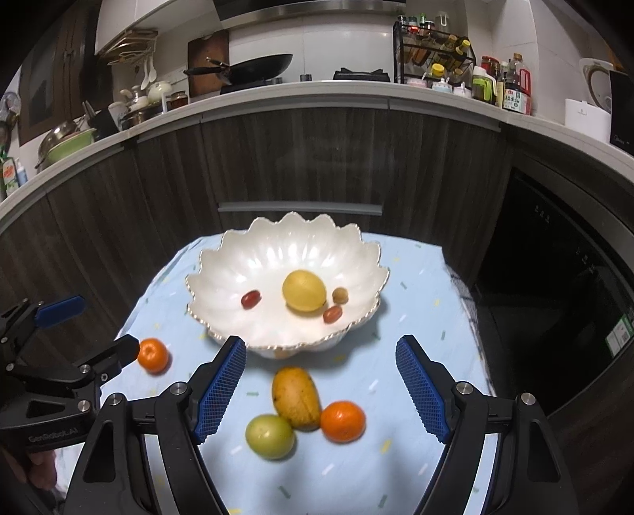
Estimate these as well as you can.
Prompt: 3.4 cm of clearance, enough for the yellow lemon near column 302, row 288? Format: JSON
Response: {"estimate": false}

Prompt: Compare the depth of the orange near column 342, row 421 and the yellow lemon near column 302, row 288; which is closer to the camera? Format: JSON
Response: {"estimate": "orange"}

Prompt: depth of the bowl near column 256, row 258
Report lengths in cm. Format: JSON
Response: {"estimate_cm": 42.3}

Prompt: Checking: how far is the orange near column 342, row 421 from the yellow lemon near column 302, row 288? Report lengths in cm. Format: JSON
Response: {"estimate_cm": 17.4}

